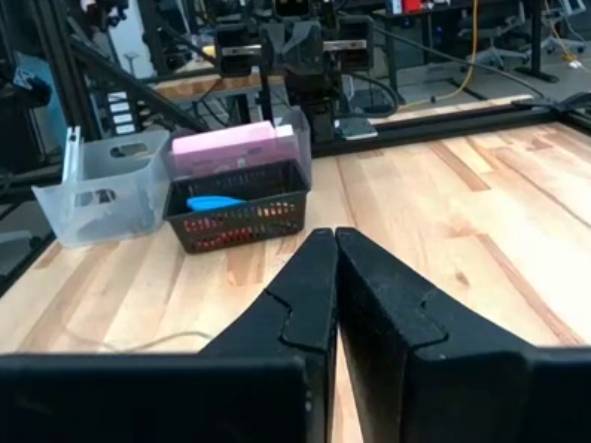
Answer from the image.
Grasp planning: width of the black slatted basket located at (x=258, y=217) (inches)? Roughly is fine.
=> 6 in
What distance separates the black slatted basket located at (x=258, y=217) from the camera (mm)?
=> 510 mm
